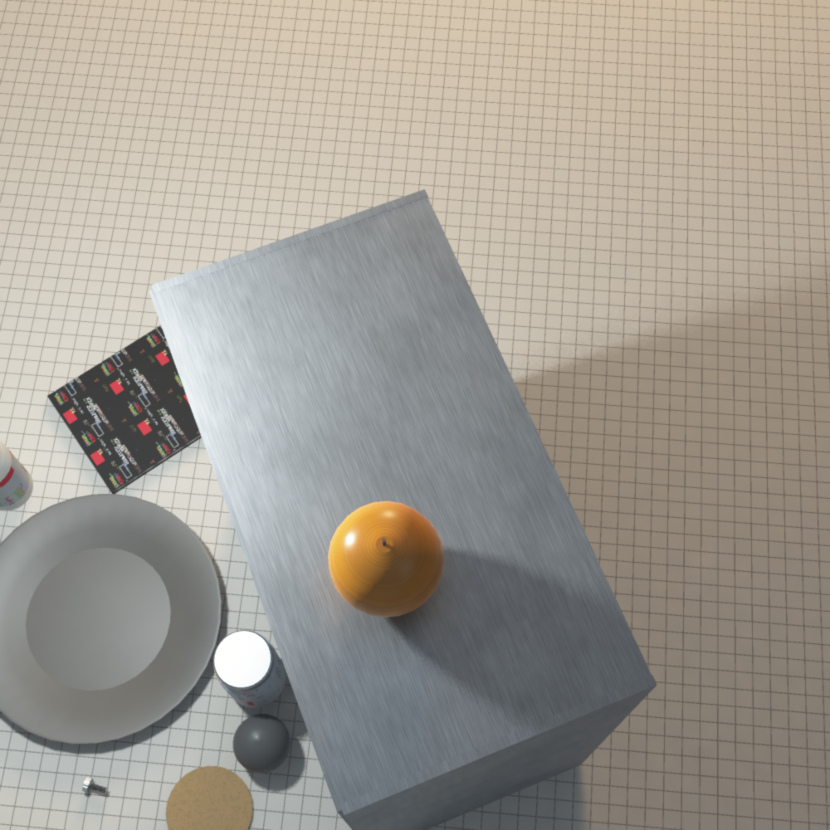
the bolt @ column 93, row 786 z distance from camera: 126 centimeters
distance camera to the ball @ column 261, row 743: 122 centimeters
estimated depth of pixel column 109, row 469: 138 centimeters
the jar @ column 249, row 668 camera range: 120 centimeters
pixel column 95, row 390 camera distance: 141 centimeters
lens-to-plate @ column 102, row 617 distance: 132 centimeters
